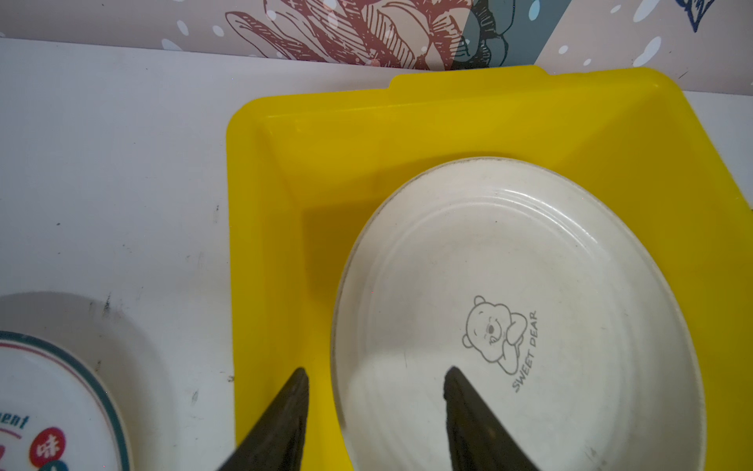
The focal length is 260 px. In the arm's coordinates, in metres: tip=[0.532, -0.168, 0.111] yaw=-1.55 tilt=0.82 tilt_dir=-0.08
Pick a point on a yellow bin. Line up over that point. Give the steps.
Yellow bin: at (322, 152)
Going straight down, the gripper lands at: (363, 369)
Gap right in the picture ~ -0.026 m
Gap up in the picture ~ 0.107 m
Picture right, in the arm's axes = (cos(yaw), sin(yaw)) = (cos(-1.55), sin(-1.55)) = (0.021, -1.000)
Picture up, in the arm's axes = (-sin(yaw), cos(yaw)) = (1.000, 0.021)
Move = gap right * picture right + gap up * picture up = -0.026 * (0.021, -1.000) + 0.107 * (1.000, 0.021) = (0.106, 0.028) m
New position = tip + move = (0.532, -0.168) + (0.106, 0.028) = (0.638, -0.140) m
Length of the move = sqrt(0.106**2 + 0.028**2) = 0.110 m
Already lined up (within 0.02 m)? 0.110 >= 0.02, so no
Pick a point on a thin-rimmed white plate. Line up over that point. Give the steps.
Thin-rimmed white plate: at (500, 278)
Going straight down, the gripper lands at: (363, 369)
Gap right in the picture ~ 0.089 m
Gap up in the picture ~ 0.046 m
Picture right, in the arm's axes = (cos(yaw), sin(yaw)) = (cos(-1.55), sin(-1.55)) = (0.021, -1.000)
Picture up, in the arm's axes = (-sin(yaw), cos(yaw)) = (1.000, 0.021)
Move = gap right * picture right + gap up * picture up = 0.089 * (0.021, -1.000) + 0.046 * (1.000, 0.021) = (0.048, -0.088) m
New position = tip + move = (0.532, -0.168) + (0.048, -0.088) = (0.580, -0.256) m
Length of the move = sqrt(0.048**2 + (-0.088)**2) = 0.100 m
Already lined up (within 0.02 m)? 0.100 >= 0.02, so no
